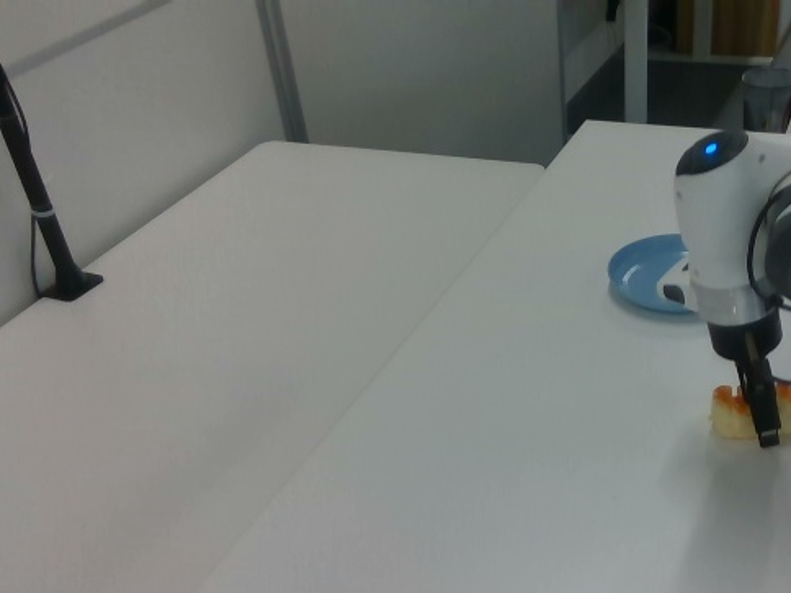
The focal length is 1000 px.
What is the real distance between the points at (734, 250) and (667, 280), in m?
0.115
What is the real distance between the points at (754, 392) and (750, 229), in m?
0.181
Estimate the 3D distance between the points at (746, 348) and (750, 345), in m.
0.007
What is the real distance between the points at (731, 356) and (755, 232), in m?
0.153
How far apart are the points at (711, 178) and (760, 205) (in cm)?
6.0
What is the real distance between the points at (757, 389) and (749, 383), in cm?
2.7
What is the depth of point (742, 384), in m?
1.070
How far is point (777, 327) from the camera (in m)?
1.028
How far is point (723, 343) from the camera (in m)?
1.035
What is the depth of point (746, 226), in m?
0.930
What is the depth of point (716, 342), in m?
1.044
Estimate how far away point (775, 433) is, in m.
1.087
